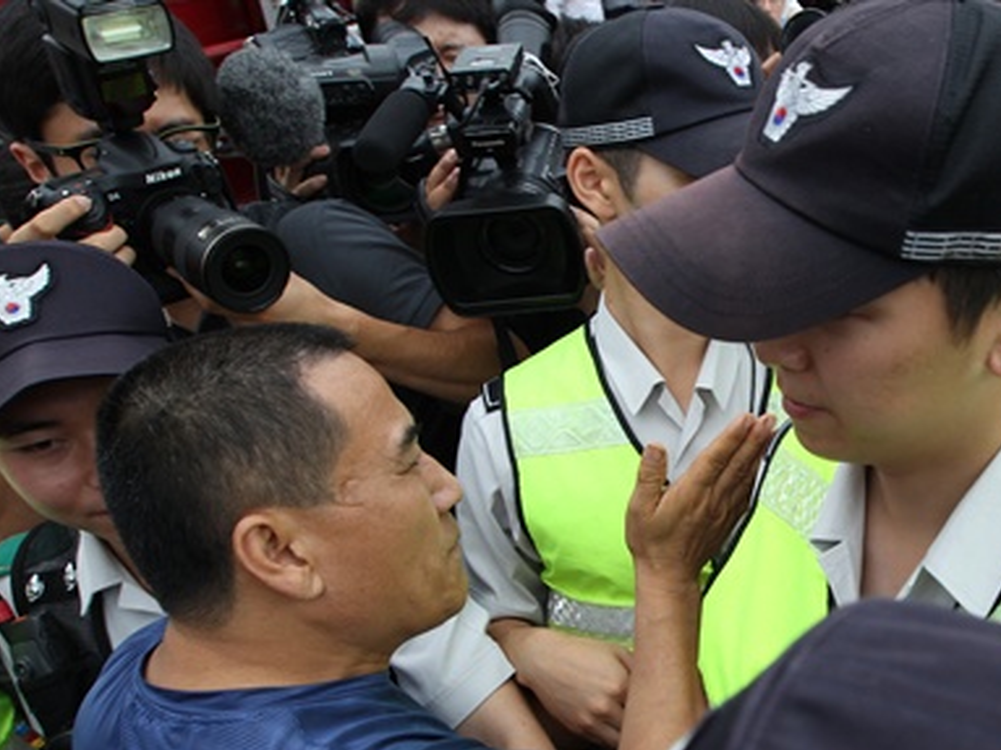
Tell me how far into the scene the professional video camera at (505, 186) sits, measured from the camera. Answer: 159.4 cm
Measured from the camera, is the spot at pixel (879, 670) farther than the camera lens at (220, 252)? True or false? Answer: False
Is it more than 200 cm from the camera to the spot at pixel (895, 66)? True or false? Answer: False
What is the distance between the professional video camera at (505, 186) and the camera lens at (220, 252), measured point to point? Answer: 24.4 cm
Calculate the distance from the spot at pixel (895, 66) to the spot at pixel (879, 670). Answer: 39.6 cm
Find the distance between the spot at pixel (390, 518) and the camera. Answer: 127.0 cm
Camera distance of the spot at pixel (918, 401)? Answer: 112.1 cm
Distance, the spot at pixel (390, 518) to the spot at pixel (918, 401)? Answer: 37.0 cm
